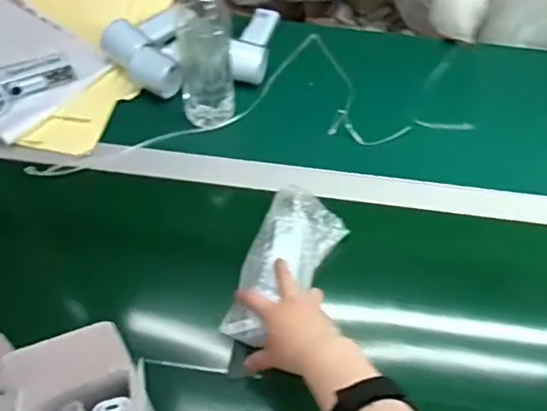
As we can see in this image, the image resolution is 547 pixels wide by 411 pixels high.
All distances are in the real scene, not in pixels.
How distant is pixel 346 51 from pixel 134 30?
31.4cm

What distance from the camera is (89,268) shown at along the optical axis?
3.389 feet

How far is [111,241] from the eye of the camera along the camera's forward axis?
41.38 inches

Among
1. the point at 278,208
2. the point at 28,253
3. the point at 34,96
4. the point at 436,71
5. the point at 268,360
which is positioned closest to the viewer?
the point at 268,360

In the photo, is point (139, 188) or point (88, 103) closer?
point (88, 103)

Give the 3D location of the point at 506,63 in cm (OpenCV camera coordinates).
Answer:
(34.4, -20.9, 82.6)

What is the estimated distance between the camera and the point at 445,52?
0.86 metres

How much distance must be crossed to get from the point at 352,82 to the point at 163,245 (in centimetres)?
52.5

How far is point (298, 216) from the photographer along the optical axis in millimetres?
640

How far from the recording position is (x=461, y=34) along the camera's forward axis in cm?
85.3

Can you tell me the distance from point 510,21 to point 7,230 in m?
0.85

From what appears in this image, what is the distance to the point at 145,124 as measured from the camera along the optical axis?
2.577ft

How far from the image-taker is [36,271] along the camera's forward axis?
0.95 m

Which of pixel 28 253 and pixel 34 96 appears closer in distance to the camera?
pixel 34 96

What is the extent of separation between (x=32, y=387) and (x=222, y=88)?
1.449ft

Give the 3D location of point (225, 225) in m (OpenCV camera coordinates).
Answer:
(-0.103, 0.043, 1.206)

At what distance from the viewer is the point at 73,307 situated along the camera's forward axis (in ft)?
3.40

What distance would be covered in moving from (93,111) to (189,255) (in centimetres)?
46.6

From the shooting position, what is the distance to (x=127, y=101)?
786mm

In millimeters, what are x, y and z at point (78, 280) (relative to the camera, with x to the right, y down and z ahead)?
(-357, 138, 1026)

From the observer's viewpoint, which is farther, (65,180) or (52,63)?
(65,180)

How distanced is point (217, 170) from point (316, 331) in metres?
0.35

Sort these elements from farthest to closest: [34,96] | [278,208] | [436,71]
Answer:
[436,71], [34,96], [278,208]
